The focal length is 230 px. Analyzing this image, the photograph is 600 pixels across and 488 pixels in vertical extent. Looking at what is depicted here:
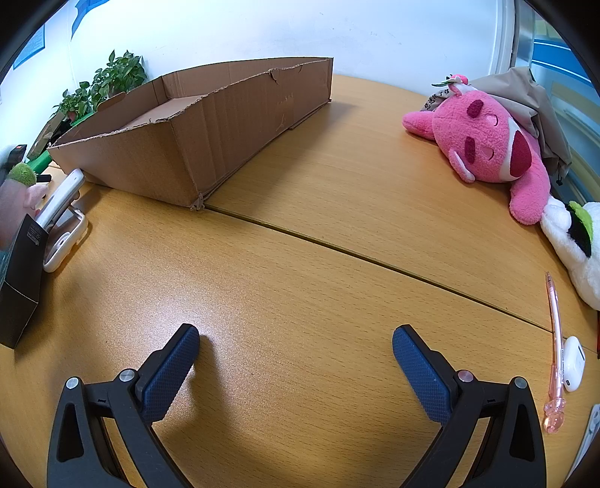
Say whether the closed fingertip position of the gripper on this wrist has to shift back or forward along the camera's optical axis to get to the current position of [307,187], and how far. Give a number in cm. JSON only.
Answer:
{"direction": "forward", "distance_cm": 5.1}

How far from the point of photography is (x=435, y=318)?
0.113m

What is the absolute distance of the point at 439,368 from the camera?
2.64 inches

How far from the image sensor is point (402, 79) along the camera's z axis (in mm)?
531

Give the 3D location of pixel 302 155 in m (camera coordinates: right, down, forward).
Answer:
(0.006, -0.102, 0.212)

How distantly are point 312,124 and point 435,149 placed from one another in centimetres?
17.1

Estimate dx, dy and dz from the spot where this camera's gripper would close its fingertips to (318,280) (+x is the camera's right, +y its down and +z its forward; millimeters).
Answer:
(11, -25, 1)

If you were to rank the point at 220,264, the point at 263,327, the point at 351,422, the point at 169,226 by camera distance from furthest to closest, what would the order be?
the point at 169,226 → the point at 220,264 → the point at 263,327 → the point at 351,422

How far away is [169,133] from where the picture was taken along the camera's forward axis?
0.112 metres

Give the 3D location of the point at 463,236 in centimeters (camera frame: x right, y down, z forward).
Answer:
(13.5, -1.8, 15.0)

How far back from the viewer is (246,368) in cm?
10.1

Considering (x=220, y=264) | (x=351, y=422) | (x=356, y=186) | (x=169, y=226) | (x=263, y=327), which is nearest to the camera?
(x=351, y=422)

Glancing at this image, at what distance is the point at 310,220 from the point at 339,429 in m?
0.128

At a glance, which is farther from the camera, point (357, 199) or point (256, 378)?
point (357, 199)

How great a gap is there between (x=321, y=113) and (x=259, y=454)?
38.0 cm

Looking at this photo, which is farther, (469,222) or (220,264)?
(469,222)

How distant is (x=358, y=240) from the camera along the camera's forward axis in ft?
0.482

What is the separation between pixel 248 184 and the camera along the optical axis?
184mm

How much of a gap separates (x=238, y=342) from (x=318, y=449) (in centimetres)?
6.6

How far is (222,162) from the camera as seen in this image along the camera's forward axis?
0.173 metres

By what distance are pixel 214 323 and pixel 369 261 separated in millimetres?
98

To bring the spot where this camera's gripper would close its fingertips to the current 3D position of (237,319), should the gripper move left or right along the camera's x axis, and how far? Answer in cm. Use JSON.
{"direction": "left", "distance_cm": 3.2}

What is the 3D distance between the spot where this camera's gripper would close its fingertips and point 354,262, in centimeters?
4.9

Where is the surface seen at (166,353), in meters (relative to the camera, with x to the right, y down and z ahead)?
(-0.053, 0.039, 0.078)

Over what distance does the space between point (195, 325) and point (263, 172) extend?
14.3 centimetres

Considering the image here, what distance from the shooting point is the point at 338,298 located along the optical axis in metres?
0.123

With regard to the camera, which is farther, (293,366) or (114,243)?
(114,243)
